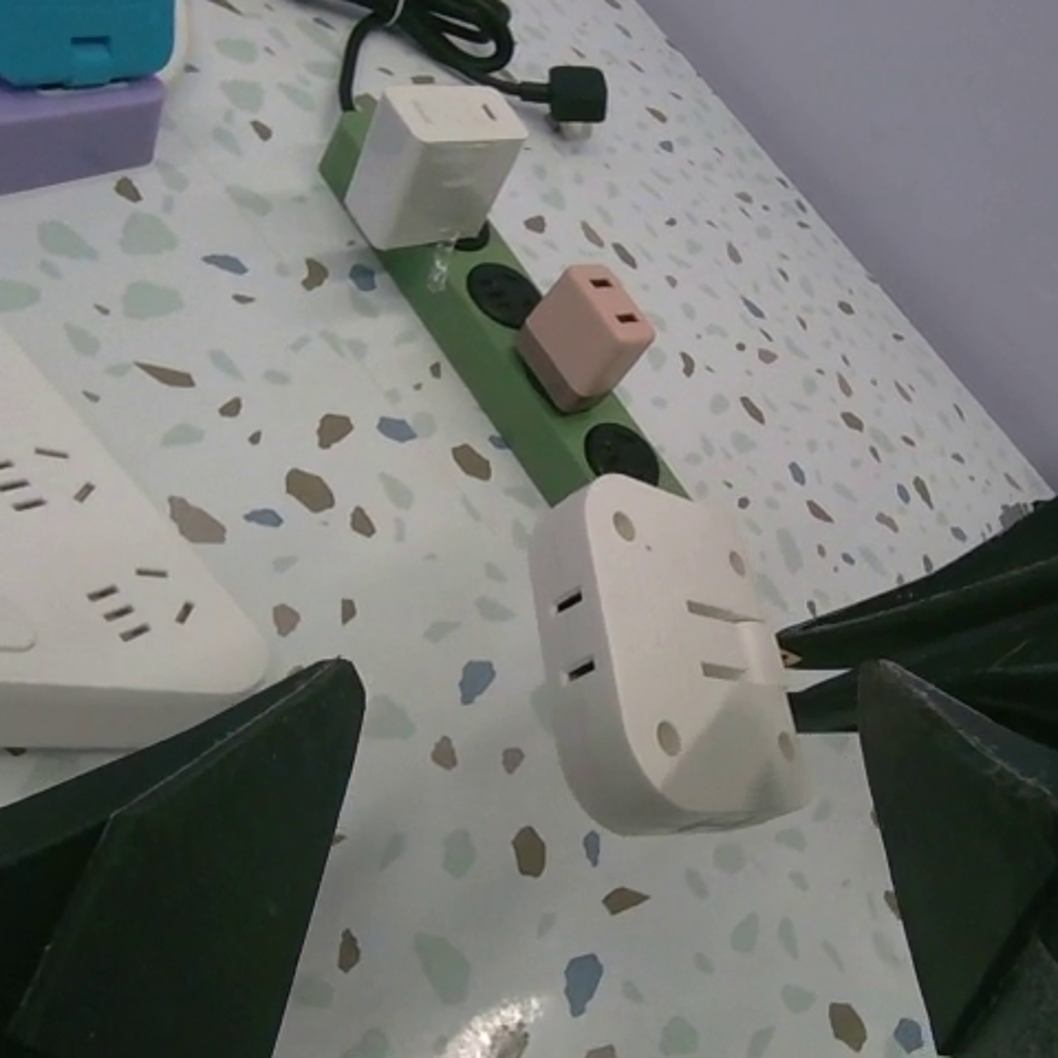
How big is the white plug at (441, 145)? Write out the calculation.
Real size ≈ 6.4 cm
Endpoints: (408, 245), (462, 86)
Apparent size = √((462 - 408)² + (245 - 86)²) = 168 px
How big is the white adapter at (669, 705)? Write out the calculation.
Real size ≈ 6.5 cm
Endpoints: (623, 477), (695, 829)
Apparent size = √((695 - 623)² + (829 - 477)²) = 359 px
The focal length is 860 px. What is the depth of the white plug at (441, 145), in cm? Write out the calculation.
Distance from the camera = focal length × real size / apparent size = 860 × 6.4 / 168 = 32.8 cm
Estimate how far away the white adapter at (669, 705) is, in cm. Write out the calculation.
Distance from the camera = focal length × real size / apparent size = 860 × 6.5 / 359 = 15.6 cm
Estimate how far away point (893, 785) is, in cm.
12.6
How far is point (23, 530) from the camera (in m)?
0.206
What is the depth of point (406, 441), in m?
0.338
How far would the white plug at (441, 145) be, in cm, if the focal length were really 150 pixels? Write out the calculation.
Distance from the camera = focal length × real size / apparent size = 150 × 6.4 / 168 = 5.7 cm
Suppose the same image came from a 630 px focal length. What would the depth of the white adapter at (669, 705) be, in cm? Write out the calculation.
Distance from the camera = focal length × real size / apparent size = 630 × 6.5 / 359 = 11.4 cm
